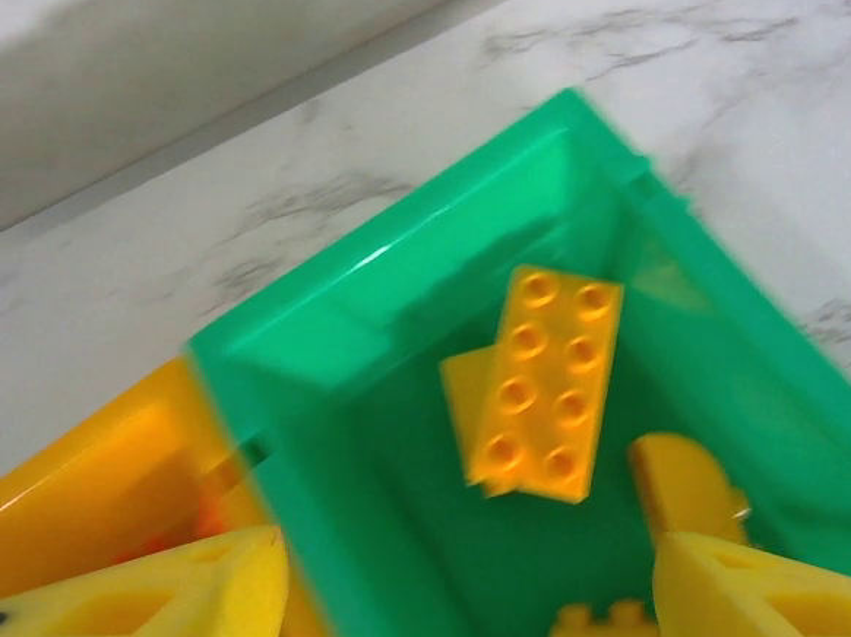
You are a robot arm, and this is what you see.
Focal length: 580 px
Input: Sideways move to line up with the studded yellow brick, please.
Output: right 20 mm
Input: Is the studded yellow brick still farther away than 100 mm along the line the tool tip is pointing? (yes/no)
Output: no
